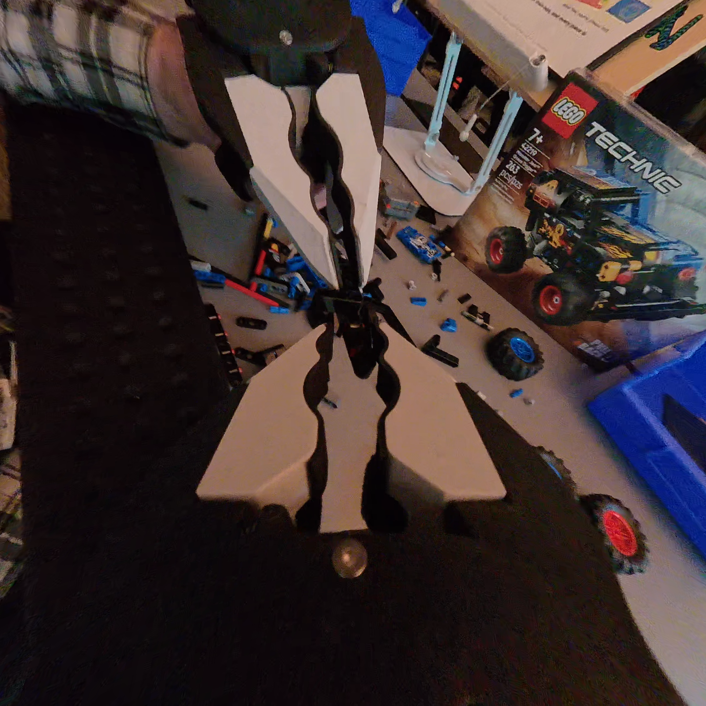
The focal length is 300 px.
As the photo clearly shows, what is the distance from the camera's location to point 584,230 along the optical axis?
0.992 feet

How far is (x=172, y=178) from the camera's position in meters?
0.288

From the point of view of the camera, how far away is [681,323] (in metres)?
0.299

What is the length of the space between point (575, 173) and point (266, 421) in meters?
0.365

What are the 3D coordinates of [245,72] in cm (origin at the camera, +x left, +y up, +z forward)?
(4.9, 12.8, 13.5)

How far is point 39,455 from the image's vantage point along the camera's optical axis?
0.144m

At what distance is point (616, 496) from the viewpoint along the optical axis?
285mm

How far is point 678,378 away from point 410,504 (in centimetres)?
60.0

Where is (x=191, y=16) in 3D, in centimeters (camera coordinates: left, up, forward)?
(7.2, 14.9, 13.1)

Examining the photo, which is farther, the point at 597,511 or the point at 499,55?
the point at 499,55

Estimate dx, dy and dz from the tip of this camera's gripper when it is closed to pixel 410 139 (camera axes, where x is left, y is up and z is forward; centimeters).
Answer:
(-10.4, 37.1, 38.4)

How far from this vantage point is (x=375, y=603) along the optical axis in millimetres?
44

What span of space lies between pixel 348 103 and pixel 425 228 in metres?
0.293

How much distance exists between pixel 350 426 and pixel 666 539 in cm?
32.5

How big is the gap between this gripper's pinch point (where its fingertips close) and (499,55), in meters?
0.420

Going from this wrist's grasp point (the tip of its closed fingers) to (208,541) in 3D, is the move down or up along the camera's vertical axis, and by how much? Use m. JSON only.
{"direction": "down", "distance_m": 0.050}

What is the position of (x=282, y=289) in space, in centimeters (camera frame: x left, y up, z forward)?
(6.2, 5.6, 26.1)

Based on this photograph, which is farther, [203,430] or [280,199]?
[280,199]

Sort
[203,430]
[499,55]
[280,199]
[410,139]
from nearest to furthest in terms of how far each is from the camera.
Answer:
[203,430] < [280,199] < [499,55] < [410,139]

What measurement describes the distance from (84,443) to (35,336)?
71mm

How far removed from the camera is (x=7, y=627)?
0.205 metres

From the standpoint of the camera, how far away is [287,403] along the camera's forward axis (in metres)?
0.086

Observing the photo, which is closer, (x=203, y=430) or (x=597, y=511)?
(x=203, y=430)

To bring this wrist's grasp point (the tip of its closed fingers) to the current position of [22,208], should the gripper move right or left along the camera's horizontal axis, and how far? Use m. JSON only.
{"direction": "left", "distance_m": 0.225}

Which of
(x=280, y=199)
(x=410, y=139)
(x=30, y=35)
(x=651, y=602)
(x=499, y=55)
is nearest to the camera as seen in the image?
(x=280, y=199)

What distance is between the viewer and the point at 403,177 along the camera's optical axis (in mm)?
465

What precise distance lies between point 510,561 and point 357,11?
0.749 m
